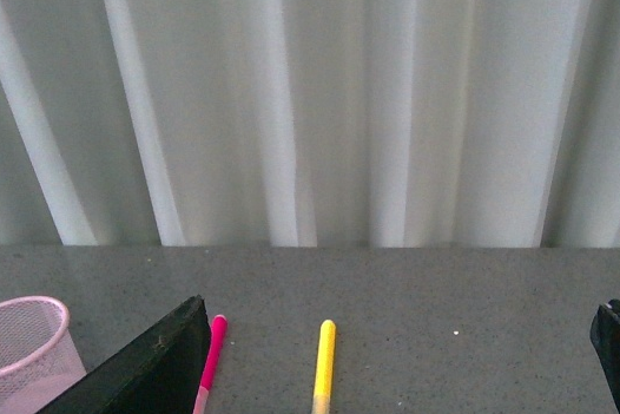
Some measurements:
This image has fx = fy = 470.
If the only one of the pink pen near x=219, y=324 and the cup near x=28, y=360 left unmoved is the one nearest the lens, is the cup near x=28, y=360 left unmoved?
Yes.

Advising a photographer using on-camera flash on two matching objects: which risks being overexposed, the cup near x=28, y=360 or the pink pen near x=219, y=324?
The cup.

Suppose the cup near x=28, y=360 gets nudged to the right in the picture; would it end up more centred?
Yes.

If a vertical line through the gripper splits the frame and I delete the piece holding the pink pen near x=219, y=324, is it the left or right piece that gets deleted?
Left.

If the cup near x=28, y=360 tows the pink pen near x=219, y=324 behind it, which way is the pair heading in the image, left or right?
Left.

